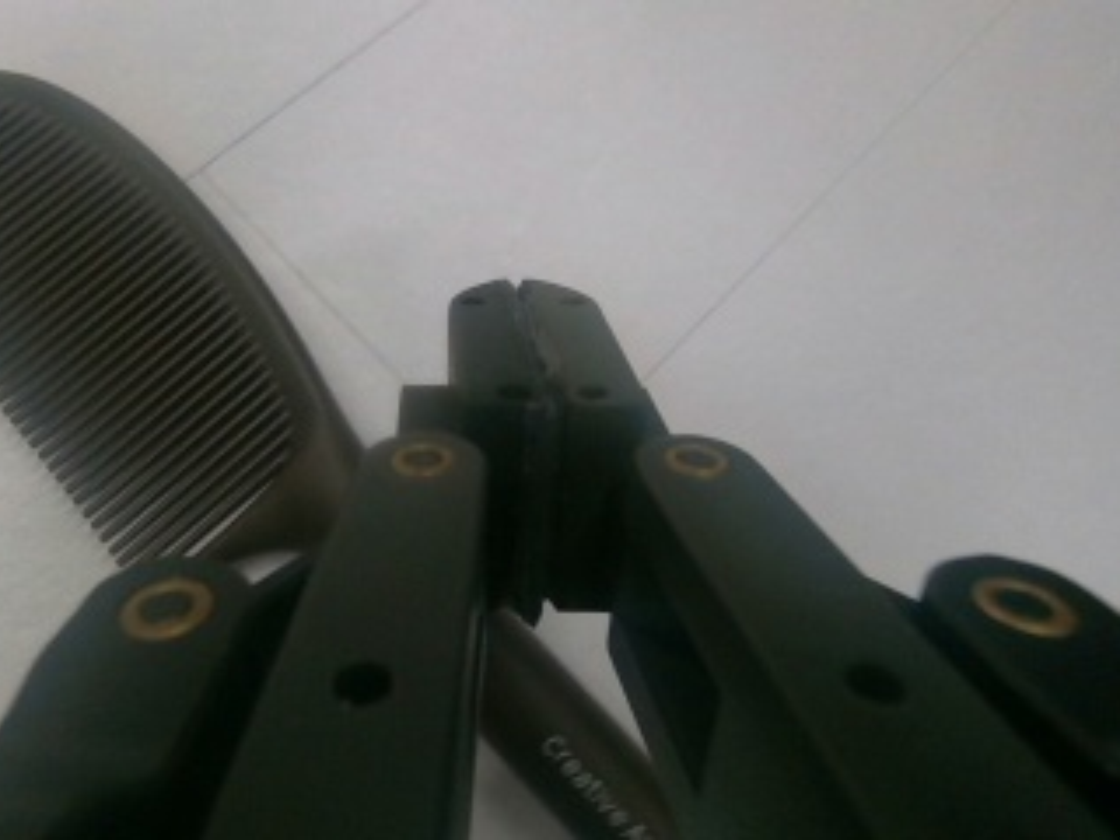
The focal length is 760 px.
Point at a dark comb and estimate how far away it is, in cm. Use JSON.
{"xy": [29, 229], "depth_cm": 14.2}
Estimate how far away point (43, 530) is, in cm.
13.5
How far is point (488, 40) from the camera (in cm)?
16.5
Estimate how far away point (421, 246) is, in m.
0.154
